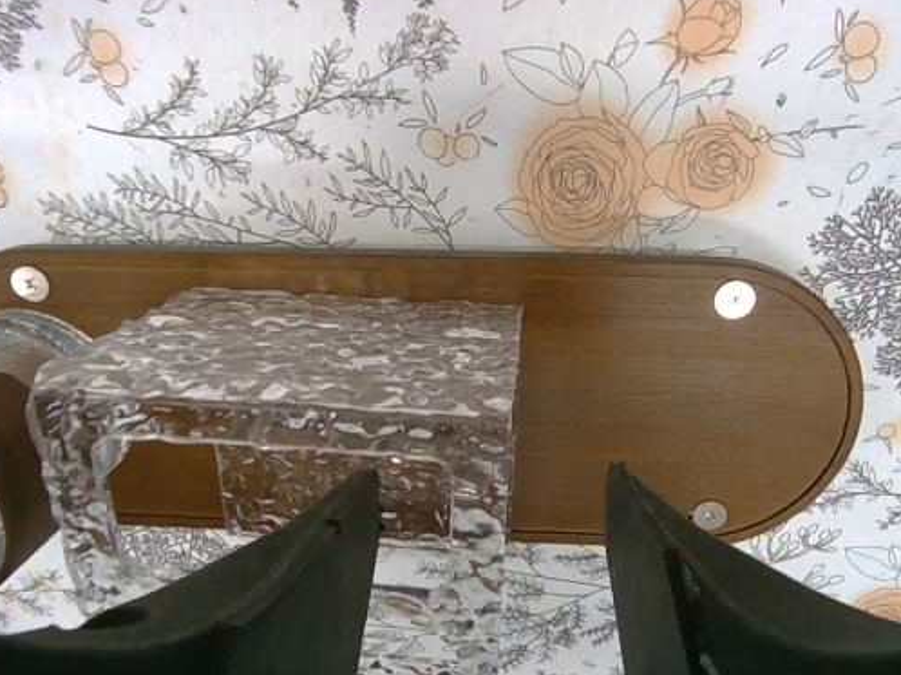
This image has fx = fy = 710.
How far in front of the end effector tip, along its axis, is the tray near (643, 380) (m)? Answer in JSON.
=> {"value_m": 0.066}
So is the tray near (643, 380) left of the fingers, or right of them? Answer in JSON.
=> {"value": "right"}
